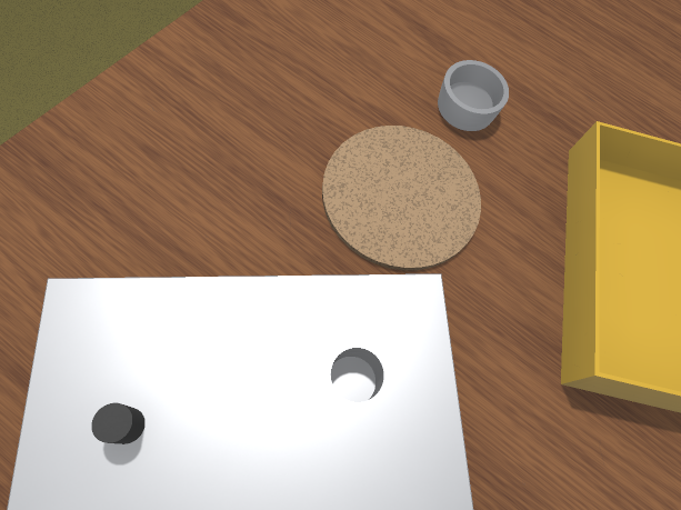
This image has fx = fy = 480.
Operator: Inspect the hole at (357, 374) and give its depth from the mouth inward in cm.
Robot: 1.9cm
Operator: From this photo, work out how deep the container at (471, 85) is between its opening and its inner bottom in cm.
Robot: 1.3cm
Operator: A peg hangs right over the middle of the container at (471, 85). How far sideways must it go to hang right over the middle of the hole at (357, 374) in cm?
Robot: 17.9cm
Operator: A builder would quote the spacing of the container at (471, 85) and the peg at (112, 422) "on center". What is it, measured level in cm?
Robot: 24.0cm
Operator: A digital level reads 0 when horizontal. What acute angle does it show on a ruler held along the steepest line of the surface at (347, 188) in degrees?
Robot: 0 deg
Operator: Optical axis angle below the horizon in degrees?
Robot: 66 deg
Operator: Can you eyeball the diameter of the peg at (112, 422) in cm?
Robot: 1.3cm
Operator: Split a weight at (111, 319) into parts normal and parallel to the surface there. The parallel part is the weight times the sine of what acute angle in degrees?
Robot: 0 deg
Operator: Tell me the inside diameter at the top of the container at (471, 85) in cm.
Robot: 3.2cm
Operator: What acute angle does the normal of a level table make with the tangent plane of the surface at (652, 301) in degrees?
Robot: 90 deg
